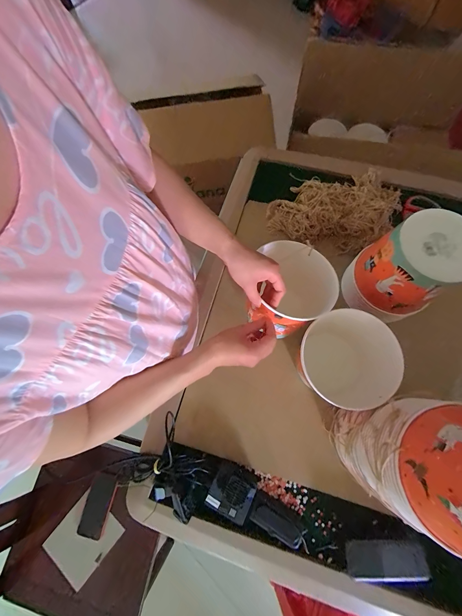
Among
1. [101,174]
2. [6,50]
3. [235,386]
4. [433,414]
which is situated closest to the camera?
[6,50]

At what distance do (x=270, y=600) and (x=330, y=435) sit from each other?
1.12m

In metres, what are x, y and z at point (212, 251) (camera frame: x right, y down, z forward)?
(-0.029, -0.089, 0.401)

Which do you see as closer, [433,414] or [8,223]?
[8,223]

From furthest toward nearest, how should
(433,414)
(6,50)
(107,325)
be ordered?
(433,414) → (107,325) → (6,50)

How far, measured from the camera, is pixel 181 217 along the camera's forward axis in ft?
1.26

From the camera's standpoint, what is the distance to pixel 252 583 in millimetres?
1086

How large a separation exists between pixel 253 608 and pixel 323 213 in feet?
4.89

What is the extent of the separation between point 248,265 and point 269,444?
0.37 metres

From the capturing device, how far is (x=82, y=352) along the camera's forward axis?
25.2 centimetres

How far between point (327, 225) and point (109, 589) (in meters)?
1.22

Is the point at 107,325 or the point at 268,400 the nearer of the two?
the point at 107,325

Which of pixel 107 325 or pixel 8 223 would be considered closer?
pixel 8 223

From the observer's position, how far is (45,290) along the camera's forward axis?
0.21 meters

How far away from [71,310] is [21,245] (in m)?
0.07

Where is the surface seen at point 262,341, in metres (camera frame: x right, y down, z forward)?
(0.049, 0.051, 0.397)

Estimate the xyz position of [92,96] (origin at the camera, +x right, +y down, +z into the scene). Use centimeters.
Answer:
(-13.2, -20.1, 24.4)

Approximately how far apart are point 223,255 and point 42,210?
23.0 cm

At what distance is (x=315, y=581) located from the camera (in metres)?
0.45

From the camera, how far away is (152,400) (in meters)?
0.37

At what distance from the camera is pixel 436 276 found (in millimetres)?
393

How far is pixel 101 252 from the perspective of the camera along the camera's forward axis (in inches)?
9.88

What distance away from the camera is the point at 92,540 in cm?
76.7
